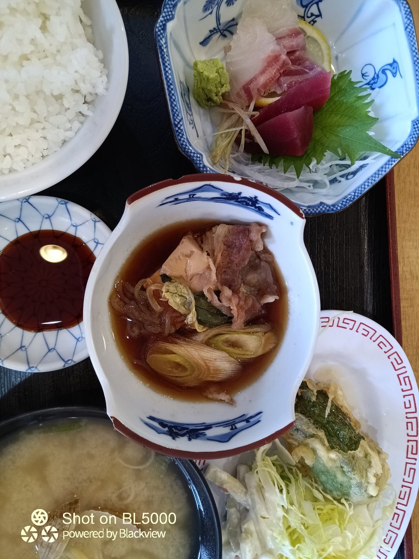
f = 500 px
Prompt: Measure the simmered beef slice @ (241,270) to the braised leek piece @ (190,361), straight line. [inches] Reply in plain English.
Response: 2.0 inches

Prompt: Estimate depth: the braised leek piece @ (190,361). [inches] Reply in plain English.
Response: Approximately 9.5 inches.

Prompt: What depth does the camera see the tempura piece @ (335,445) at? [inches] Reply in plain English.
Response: Roughly 10.5 inches from the viewpoint.

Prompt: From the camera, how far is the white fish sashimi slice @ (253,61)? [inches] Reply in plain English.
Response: It's about 10.1 inches away.

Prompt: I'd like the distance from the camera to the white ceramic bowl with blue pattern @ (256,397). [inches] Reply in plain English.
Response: About 9.4 inches from the camera.

